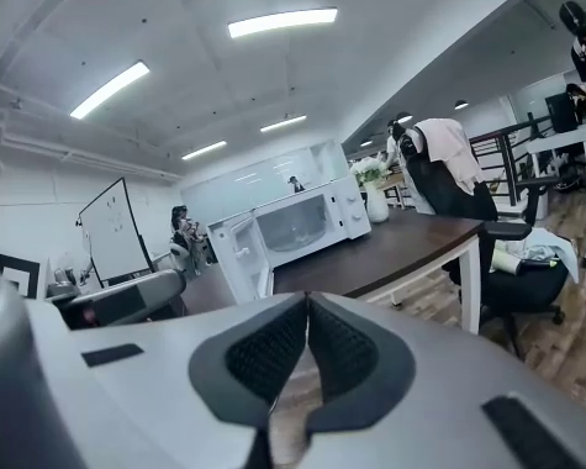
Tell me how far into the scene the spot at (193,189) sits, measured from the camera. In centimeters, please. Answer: 517.9
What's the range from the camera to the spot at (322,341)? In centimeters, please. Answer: 10.2
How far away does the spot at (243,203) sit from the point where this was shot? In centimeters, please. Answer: 516.2
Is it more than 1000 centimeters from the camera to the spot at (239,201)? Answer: Nope
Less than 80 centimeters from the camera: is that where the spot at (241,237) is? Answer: Yep
